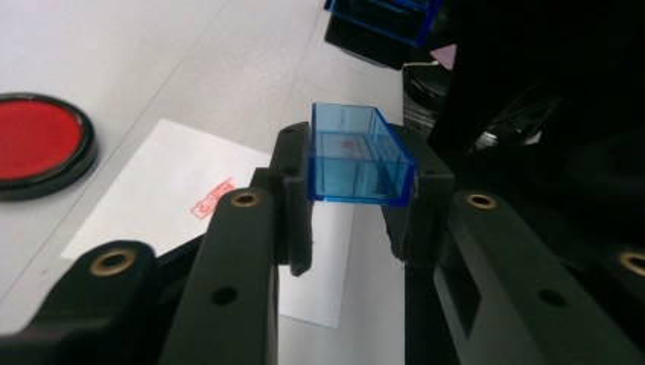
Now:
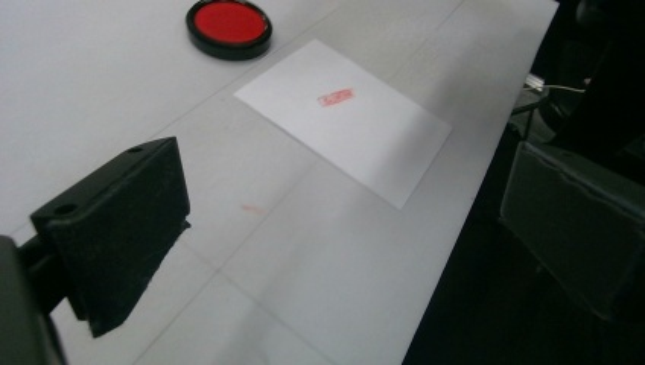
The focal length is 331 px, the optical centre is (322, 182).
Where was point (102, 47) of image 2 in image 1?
out of view
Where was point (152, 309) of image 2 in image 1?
out of view
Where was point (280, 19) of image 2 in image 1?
[102, 103]
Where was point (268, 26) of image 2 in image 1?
[85, 123]
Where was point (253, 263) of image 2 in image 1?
out of view
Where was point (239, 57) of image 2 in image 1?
[53, 188]
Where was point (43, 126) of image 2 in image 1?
out of view
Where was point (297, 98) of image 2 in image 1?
[162, 220]
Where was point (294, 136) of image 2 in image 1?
hidden
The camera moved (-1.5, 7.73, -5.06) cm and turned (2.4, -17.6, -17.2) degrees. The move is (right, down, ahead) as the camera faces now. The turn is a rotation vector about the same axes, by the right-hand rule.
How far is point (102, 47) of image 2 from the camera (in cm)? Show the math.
Match in image 1: out of view, so can't triangulate
Depth ≈ 24.4 cm
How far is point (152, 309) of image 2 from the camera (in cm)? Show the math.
Match in image 1: out of view, so can't triangulate
Depth ≈ 16.4 cm
